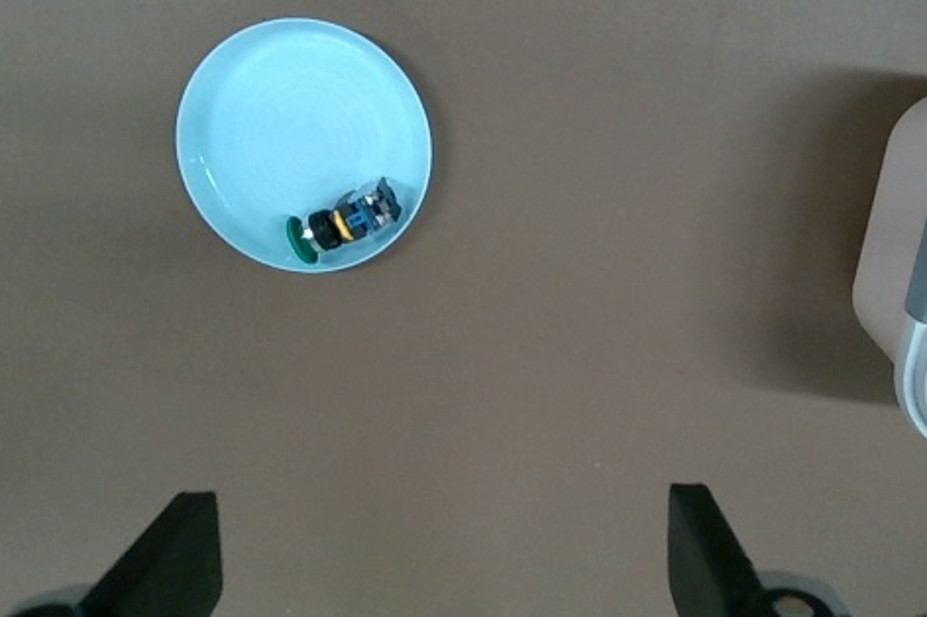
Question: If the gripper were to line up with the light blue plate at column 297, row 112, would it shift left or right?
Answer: left

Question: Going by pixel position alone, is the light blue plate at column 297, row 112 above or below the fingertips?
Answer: above

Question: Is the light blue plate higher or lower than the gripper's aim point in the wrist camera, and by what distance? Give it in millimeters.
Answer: up 102

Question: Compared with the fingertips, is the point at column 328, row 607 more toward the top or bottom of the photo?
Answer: bottom

